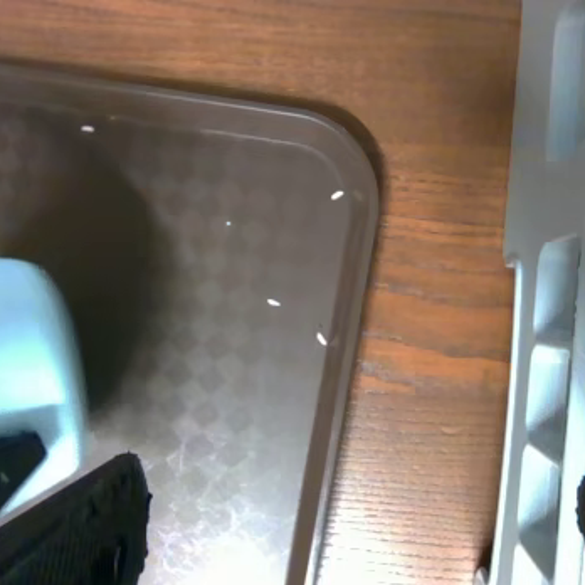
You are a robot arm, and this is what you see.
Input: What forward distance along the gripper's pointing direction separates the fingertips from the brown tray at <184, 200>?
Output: Around 8.2 in to go.
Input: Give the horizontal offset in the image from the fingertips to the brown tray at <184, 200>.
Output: Best guess: 3.6 in left.
